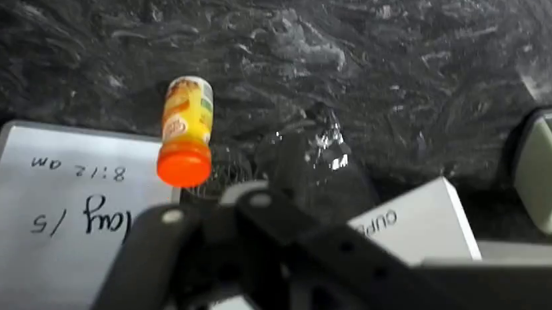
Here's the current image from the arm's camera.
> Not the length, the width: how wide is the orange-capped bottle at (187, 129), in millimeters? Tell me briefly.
The breadth of the orange-capped bottle at (187, 129) is about 71 mm.
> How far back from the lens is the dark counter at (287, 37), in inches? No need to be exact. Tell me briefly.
The dark counter at (287, 37) lies at roughly 30 in from the camera.
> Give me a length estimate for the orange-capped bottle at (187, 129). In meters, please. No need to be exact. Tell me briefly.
At its longest, the orange-capped bottle at (187, 129) measures roughly 0.18 m.
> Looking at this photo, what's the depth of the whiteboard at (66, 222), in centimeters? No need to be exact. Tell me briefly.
In camera coordinates, the whiteboard at (66, 222) has a depth of 75 cm.
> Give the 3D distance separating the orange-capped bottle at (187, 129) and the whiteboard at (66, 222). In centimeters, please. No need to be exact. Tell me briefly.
As the crow flies, the orange-capped bottle at (187, 129) to the whiteboard at (66, 222) is 24 cm.
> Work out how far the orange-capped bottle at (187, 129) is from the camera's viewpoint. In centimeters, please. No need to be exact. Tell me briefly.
The z-distance from the camera to the orange-capped bottle at (187, 129) is 71 cm.
